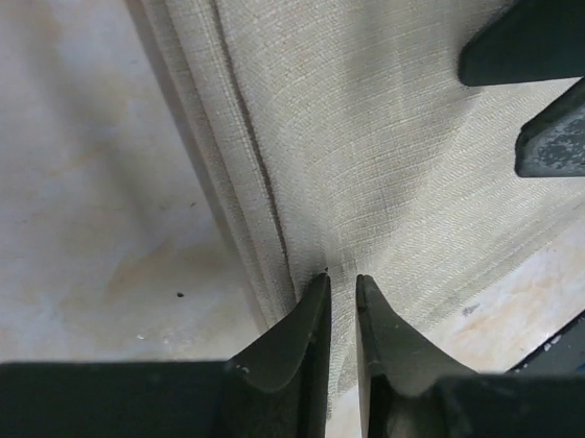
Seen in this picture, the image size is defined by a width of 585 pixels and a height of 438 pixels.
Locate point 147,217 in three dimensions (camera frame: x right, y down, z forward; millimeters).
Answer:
(-36, 0, 119)

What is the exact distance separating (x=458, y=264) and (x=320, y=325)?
0.103 metres

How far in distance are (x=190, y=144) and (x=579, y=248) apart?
237 mm

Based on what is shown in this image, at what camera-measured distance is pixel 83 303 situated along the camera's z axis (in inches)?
4.74

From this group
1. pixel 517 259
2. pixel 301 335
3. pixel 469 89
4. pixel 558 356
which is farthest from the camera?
pixel 558 356

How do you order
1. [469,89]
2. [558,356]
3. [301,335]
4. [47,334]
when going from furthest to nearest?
1. [558,356]
2. [469,89]
3. [47,334]
4. [301,335]

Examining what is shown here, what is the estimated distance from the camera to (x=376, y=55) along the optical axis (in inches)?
5.01

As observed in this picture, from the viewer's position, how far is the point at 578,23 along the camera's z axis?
0.124 m

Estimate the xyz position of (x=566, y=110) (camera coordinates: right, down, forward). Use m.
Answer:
(0.058, -0.023, 0.090)

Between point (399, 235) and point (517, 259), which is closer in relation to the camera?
point (399, 235)

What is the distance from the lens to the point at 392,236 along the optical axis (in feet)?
0.524

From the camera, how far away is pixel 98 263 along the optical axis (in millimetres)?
118

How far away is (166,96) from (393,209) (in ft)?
0.270

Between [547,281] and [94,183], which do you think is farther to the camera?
[547,281]

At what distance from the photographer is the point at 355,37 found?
0.122 meters

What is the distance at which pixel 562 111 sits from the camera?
0.299 ft

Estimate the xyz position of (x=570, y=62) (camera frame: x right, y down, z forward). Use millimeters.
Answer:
(86, -49, 131)

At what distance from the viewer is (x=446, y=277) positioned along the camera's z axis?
18.6cm

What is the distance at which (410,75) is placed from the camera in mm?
135

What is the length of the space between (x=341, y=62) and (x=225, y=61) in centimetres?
3.3

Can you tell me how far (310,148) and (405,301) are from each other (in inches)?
3.39

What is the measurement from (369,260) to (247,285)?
0.045 m

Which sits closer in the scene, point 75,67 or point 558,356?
point 75,67
